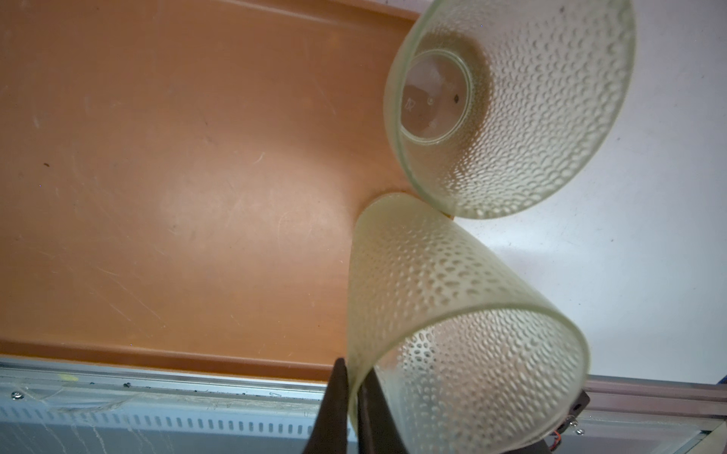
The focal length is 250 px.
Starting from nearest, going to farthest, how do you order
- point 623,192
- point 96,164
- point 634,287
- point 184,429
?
1. point 96,164
2. point 623,192
3. point 634,287
4. point 184,429

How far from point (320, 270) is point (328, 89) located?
119mm

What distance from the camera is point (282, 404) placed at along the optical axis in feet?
0.882

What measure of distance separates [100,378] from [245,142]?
0.273 m

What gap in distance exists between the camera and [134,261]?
0.624ft

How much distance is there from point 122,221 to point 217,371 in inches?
5.85

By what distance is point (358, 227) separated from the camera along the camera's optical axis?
0.172 meters

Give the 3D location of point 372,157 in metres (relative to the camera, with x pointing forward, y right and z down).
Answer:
(0.164, 0.015, -0.042)

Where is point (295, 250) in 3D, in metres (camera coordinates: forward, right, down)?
(0.190, -0.040, 0.017)

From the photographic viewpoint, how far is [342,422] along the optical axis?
0.065m

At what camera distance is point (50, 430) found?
27.8 cm

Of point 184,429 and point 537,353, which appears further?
point 184,429

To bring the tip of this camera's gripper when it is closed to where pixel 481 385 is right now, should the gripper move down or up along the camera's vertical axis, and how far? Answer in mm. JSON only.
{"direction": "down", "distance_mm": 18}

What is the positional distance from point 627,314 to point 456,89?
10.15 inches

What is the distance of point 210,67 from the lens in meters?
0.141

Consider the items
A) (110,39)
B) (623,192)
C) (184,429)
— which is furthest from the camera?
(184,429)

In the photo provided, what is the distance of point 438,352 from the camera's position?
0.448 ft

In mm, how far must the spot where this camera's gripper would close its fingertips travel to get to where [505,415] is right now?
71

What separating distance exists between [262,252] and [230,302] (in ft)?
0.181

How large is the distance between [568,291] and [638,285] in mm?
59

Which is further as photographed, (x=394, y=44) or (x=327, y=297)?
(x=327, y=297)

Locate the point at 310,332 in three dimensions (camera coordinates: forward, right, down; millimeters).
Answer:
(226, -34, 88)

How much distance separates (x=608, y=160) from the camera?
17.1cm

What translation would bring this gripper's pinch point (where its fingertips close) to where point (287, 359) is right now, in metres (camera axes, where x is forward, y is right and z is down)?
(0.146, -0.057, 0.067)

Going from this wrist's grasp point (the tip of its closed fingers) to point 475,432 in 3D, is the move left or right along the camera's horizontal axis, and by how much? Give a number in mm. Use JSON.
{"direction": "right", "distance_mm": 55}

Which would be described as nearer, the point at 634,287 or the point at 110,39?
the point at 110,39

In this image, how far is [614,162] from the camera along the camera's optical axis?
0.172 metres
